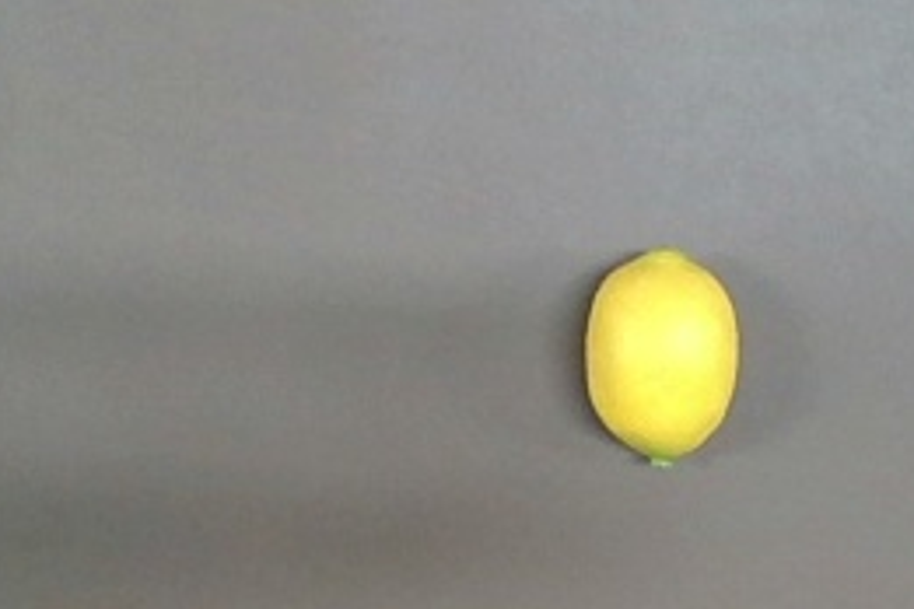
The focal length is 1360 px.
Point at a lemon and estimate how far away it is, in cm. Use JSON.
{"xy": [660, 334], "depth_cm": 52.4}
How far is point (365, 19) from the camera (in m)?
0.558
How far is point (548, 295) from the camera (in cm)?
57.5
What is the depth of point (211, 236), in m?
0.570
